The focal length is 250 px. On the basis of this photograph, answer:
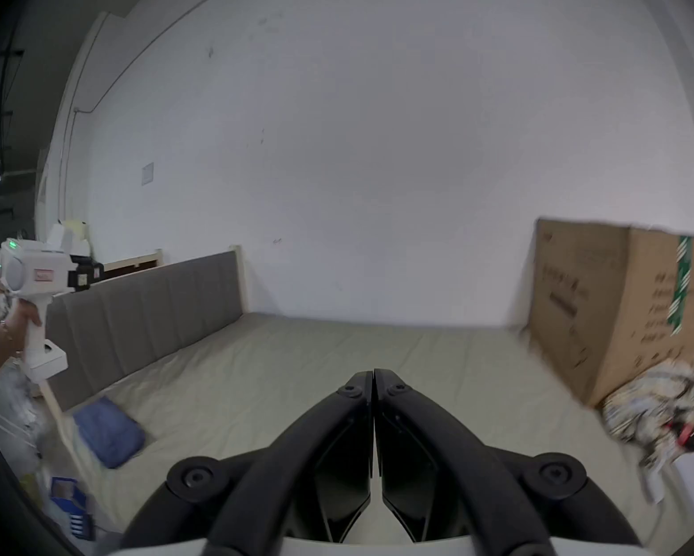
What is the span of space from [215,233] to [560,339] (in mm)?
1804

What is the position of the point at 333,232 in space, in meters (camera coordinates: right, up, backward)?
(-0.065, 0.221, -1.208)

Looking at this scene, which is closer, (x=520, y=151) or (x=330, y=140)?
(x=520, y=151)

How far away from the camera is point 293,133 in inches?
45.42

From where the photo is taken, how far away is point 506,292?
1.01 metres

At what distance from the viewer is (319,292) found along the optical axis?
1.30 meters

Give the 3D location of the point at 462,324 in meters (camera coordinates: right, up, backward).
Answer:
(0.543, -0.228, -1.104)

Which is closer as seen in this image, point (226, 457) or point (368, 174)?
point (226, 457)

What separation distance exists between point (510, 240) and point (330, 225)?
2.793 feet

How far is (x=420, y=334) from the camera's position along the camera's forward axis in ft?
3.39

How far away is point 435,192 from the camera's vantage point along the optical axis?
1.01 m

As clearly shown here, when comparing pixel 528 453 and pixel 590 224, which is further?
pixel 590 224

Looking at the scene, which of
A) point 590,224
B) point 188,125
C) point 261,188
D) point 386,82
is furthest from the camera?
point 188,125

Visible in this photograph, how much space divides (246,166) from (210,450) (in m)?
1.34

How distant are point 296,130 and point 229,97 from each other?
2.085ft

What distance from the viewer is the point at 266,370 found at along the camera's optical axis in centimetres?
81.1

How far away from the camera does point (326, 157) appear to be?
1.13m

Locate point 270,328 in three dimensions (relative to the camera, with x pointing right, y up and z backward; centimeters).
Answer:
(-37.2, -24.3, -117.8)

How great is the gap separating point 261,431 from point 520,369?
802 millimetres

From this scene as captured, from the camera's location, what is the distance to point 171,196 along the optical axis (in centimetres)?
155.0

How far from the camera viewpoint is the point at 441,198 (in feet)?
3.31

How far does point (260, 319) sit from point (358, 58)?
144.8 cm

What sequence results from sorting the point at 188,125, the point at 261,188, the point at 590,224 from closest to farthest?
the point at 590,224 → the point at 261,188 → the point at 188,125
